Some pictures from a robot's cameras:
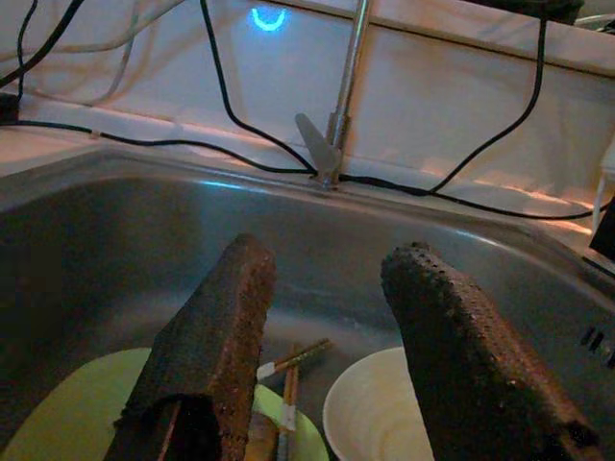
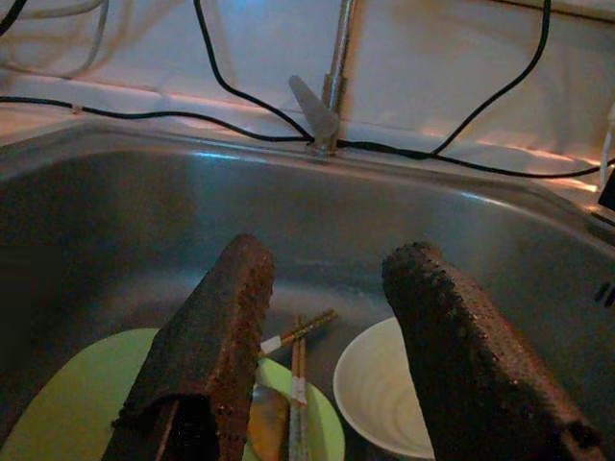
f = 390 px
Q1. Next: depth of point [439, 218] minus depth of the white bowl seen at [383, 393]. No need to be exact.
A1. Just about 8 cm.

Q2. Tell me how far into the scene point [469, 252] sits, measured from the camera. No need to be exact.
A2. 43 cm from the camera.

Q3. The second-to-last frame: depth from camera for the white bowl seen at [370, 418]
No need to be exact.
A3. Somewhere near 37 cm.

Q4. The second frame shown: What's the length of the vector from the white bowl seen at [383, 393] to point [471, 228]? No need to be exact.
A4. That's roughly 20 cm.

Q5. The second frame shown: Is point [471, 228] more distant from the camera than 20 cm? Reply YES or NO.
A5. YES

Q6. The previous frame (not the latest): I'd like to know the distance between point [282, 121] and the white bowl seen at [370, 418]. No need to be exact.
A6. ~36 cm

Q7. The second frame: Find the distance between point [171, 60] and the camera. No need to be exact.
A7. About 47 cm.

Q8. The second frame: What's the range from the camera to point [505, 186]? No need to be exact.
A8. Looks like 45 cm.

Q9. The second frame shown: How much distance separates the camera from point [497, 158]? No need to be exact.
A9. I'd estimate 52 cm.

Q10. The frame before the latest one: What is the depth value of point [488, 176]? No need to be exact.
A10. That's 54 cm.

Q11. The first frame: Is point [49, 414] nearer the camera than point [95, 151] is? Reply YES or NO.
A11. YES

